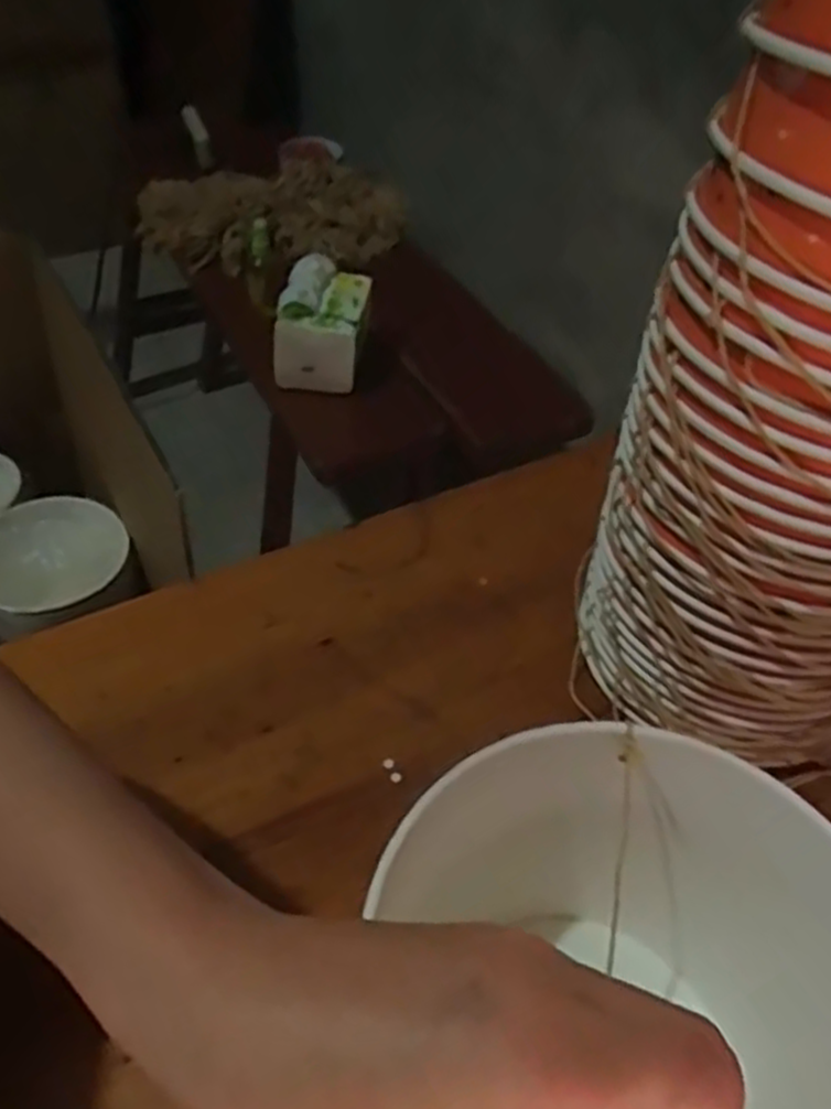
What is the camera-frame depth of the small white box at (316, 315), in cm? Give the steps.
Edges: (326, 256), (307, 391)
Actual size across the line of sight ≈ 16.2 cm
Apparent size = √((326 − 307)² + (391 − 256)²) = 136 px
Focal length ≈ 860 px
Distance from the camera = focal length × actual size / apparent size = 860 × 16.2 / 136 = 102.4 cm
